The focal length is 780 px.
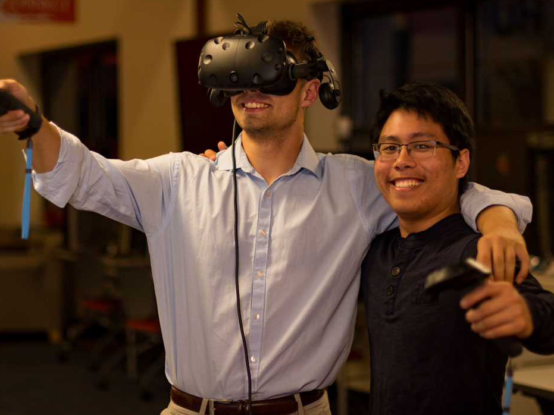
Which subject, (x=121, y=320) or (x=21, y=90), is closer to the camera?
(x=21, y=90)

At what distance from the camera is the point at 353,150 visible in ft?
17.1

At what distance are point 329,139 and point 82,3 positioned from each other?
135 inches

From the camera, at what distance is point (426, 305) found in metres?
1.60

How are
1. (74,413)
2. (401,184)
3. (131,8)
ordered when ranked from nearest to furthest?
1. (401,184)
2. (74,413)
3. (131,8)

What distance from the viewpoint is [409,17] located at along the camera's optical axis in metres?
5.44

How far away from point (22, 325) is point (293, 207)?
17.8 feet

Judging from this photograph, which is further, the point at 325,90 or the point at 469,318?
the point at 325,90

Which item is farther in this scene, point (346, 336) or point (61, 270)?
point (61, 270)

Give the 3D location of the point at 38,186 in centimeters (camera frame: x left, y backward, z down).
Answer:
(48, -155, -4)

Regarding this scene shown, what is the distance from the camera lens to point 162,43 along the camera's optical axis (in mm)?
6769

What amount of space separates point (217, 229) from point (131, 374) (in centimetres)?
398

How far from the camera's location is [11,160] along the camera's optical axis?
8.71m

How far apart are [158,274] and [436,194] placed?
66 cm

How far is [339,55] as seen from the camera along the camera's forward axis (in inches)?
222

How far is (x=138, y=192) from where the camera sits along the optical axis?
1.73 meters

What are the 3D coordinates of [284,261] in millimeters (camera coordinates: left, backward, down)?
(-16, -1770, 123)

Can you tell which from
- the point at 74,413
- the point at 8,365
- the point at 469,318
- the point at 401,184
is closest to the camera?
the point at 469,318

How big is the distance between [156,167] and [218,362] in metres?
0.47

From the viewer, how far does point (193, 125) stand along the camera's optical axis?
4.91 metres

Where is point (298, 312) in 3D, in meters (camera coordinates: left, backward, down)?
(-0.05, -1.78, 0.24)

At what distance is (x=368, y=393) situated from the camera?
15.0 feet

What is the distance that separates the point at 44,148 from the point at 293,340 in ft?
2.29
